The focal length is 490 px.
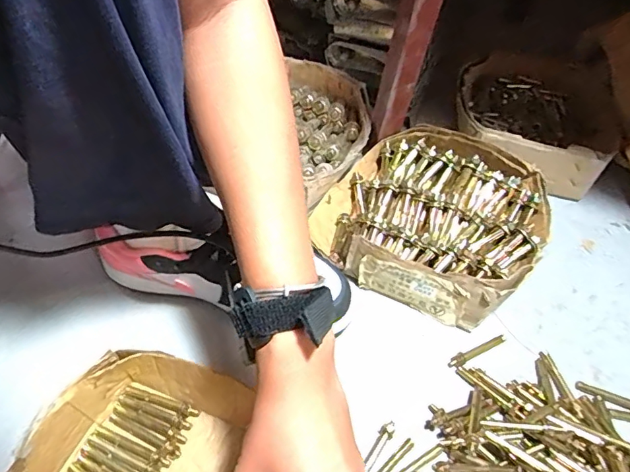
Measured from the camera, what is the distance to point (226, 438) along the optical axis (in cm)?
41.0

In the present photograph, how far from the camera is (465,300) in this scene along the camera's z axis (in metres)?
0.461

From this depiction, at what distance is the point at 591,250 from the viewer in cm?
57.2

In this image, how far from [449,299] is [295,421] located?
0.242 m

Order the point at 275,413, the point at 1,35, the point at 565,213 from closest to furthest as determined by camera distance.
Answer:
the point at 1,35
the point at 275,413
the point at 565,213

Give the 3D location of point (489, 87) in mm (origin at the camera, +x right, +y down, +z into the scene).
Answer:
(259, -221, 720)

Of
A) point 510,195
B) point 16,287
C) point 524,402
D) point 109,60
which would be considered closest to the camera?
point 109,60

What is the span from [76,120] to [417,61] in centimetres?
36.4

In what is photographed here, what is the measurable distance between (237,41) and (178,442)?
316 mm

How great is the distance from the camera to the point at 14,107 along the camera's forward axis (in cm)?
21.8

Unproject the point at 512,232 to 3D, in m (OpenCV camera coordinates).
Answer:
(0.207, -0.004, 0.511)

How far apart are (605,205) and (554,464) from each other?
360 mm

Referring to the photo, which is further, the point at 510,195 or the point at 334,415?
the point at 510,195

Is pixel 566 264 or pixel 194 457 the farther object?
pixel 566 264

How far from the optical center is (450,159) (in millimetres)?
550

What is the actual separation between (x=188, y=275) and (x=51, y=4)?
0.273 m

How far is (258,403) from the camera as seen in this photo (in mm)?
288

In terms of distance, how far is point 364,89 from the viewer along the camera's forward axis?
0.632 meters

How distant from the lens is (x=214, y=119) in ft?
0.911

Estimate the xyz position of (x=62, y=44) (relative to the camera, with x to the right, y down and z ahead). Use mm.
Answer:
(-103, -78, 199)

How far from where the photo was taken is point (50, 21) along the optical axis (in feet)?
0.615

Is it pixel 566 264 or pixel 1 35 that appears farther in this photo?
pixel 566 264

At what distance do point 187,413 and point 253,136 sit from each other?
0.260 meters
